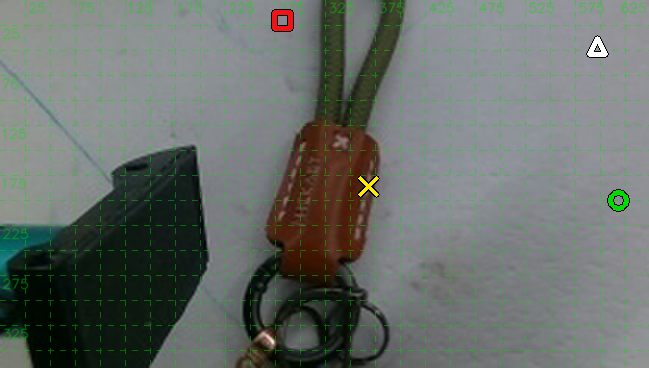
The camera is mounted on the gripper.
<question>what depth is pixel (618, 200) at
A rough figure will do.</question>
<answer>approx. 144mm</answer>
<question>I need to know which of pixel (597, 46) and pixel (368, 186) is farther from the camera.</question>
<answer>pixel (597, 46)</answer>
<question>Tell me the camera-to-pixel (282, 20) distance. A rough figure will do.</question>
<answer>approx. 163mm</answer>
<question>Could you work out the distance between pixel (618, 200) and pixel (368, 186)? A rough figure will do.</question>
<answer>approx. 74mm</answer>
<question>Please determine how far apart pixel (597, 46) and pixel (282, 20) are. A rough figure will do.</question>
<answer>approx. 103mm</answer>
